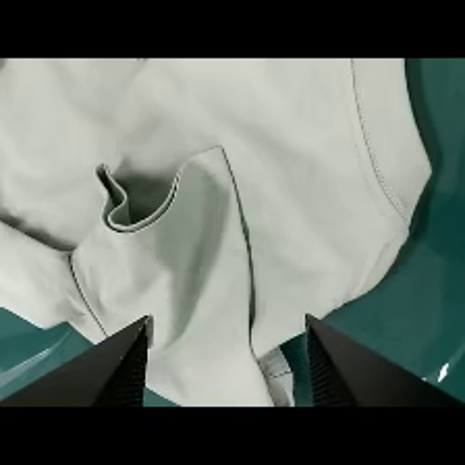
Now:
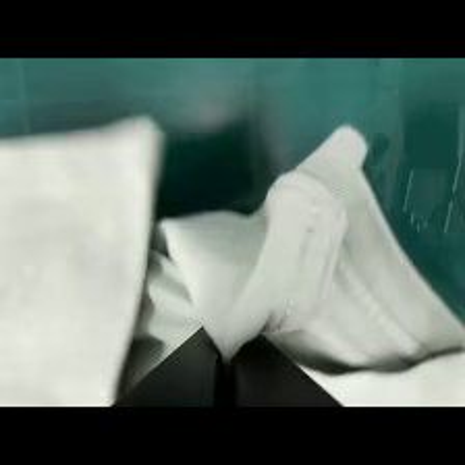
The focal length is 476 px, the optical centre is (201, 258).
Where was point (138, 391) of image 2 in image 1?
on the gripper
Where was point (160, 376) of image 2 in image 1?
on the gripper
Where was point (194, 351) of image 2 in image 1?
on the gripper
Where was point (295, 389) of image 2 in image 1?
on the gripper
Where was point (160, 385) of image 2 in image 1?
on the gripper
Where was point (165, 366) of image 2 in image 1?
on the gripper
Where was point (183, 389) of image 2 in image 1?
on the gripper
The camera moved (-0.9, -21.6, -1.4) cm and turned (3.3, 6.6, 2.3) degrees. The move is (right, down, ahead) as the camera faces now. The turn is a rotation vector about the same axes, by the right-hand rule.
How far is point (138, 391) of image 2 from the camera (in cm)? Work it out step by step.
Same point in image 1: it moves with the camera, so can't triangulate
Estimated depth ≈ 11.1 cm
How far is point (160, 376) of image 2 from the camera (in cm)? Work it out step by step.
Same point in image 1: it moves with the camera, so can't triangulate
Estimated depth ≈ 11.7 cm
